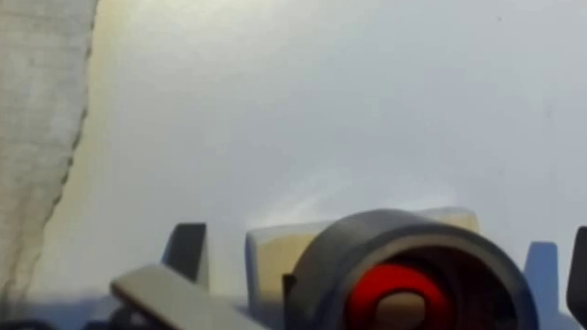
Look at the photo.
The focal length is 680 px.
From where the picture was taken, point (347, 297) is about 14.2 cm away.
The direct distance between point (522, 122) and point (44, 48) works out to 11.8 cm.
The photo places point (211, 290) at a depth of 16.3 cm.
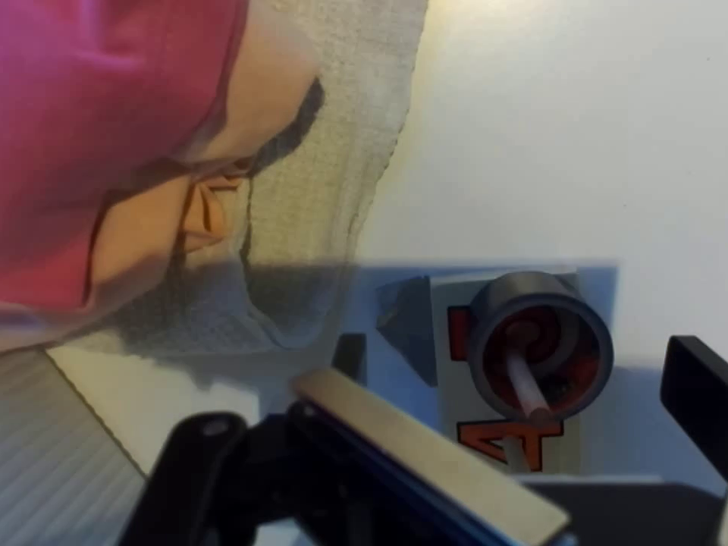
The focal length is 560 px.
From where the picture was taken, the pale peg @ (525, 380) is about 17.2 cm away.
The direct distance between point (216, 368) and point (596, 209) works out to 15.9 cm.
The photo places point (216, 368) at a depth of 22.7 cm.
